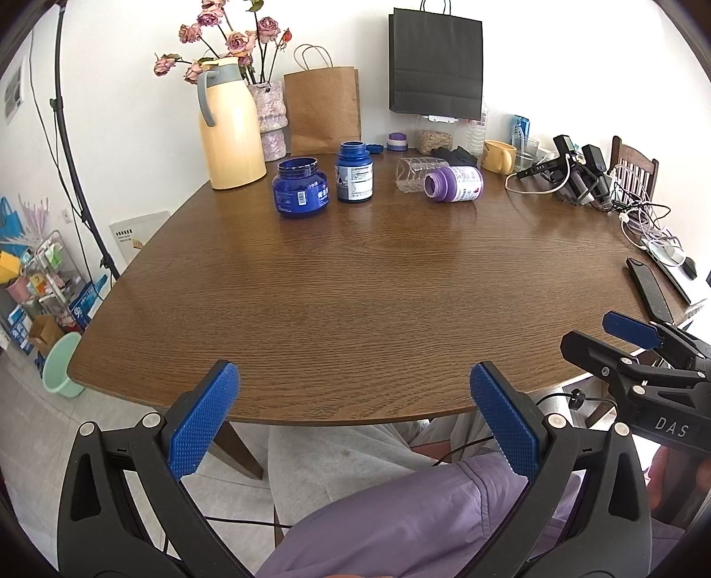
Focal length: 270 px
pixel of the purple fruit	Not found.
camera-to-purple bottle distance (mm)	407
